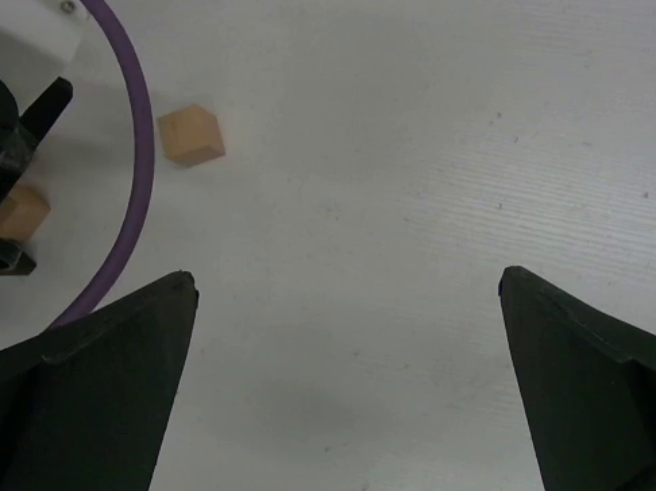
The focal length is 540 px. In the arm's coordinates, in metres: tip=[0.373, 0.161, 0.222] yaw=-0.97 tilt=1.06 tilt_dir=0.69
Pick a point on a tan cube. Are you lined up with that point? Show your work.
Tan cube: at (190, 134)
Where the gripper would land if lowered straight down: (407, 295)
Offset right in the image: about -0.134 m
Offset up in the image: about 0.104 m
Image right, in the arm's axes = (cos(yaw), sin(yaw)) = (cos(-0.97), sin(-0.97)) = (0.565, -0.825)
Image up, in the arm's axes = (-sin(yaw), cos(yaw)) = (0.825, 0.565)
Move = offset right * image right + offset up * image up = -0.134 * (0.565, -0.825) + 0.104 * (0.825, 0.565) = (0.010, 0.169) m
Target = tip + move = (0.373, 0.161) + (0.010, 0.169) = (0.383, 0.330) m
Length of the move = sqrt(0.010^2 + 0.169^2) = 0.169 m
Lined up (within 0.02 m)? 0.169 >= 0.02, so no
